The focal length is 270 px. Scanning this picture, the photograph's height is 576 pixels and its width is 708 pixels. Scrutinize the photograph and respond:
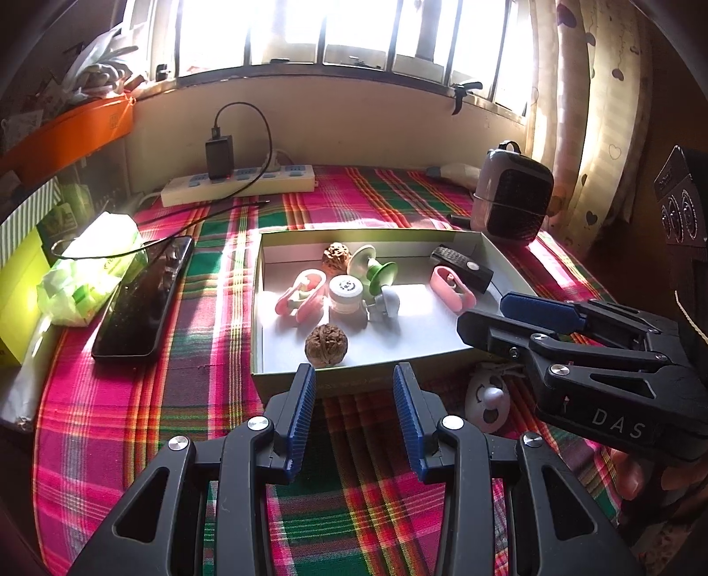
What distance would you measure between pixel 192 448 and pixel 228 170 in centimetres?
41.7

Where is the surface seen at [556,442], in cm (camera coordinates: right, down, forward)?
(15.6, 10.9, 14.6)

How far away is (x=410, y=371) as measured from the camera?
109mm

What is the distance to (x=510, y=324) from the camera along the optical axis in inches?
4.34

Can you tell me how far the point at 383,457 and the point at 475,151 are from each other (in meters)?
0.678

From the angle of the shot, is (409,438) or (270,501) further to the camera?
(270,501)

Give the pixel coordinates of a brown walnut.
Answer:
[326, 340]

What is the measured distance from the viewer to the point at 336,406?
0.163 meters

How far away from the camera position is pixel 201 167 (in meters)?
0.427

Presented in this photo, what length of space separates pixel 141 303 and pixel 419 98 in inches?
23.34

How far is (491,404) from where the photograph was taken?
152 millimetres

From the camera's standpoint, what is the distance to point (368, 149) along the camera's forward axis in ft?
1.669

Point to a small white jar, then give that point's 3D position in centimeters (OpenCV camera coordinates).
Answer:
[346, 293], at (-0.5, -0.6, 21.0)

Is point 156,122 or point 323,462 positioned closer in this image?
point 323,462

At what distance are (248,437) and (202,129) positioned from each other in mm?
539

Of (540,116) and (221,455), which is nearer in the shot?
(221,455)

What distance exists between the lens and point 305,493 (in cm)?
12.2

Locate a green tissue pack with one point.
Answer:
[89, 270]

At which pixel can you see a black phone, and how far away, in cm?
[141,301], 19.1 cm

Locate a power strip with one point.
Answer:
(239, 184)

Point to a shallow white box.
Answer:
(261, 319)

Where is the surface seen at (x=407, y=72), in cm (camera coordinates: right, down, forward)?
(11.3, -48.0, 41.7)

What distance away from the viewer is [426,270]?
0.898 feet
